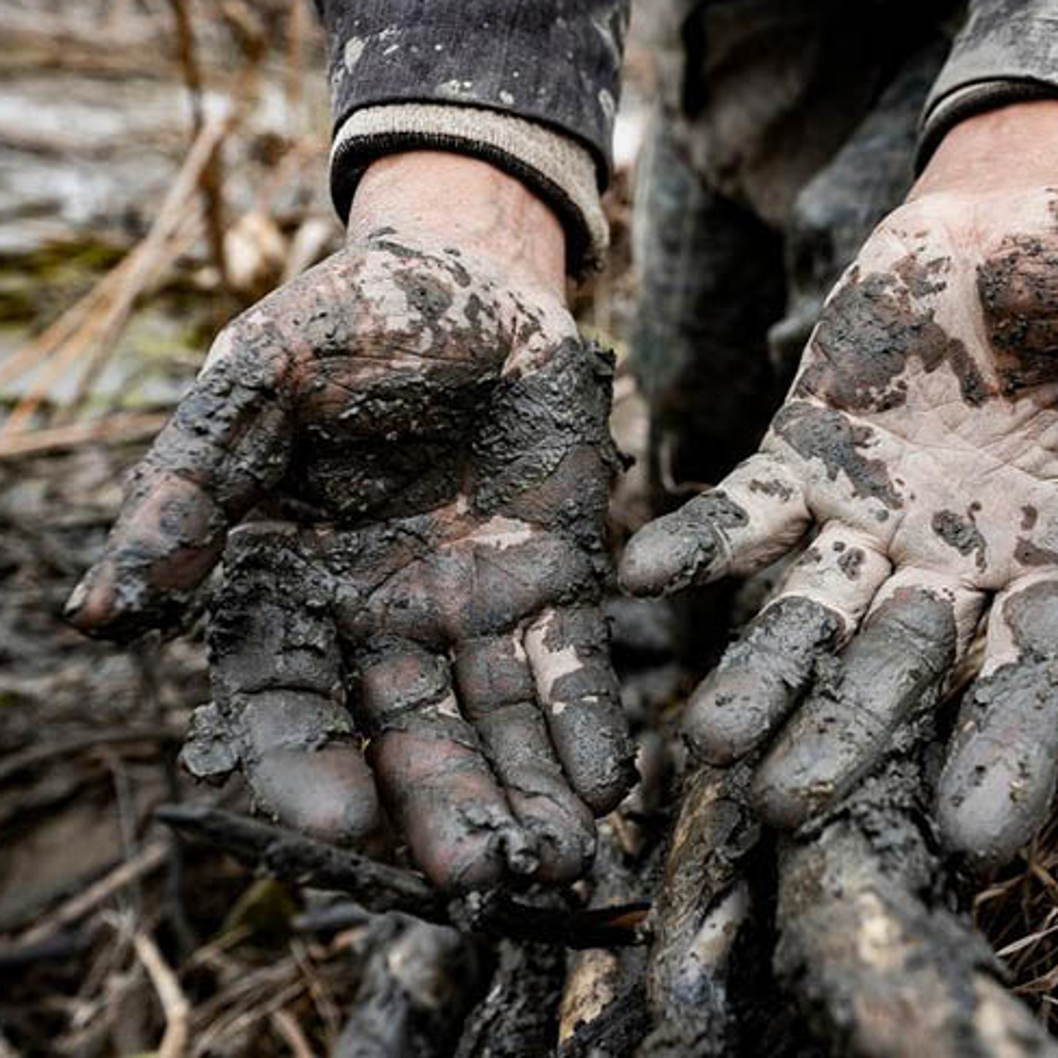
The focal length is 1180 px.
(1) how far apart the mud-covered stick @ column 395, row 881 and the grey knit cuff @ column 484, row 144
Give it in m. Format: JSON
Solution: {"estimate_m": 0.236}
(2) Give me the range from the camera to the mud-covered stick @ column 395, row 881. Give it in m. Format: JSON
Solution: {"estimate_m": 0.296}
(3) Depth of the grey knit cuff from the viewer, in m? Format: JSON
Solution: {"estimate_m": 0.394}
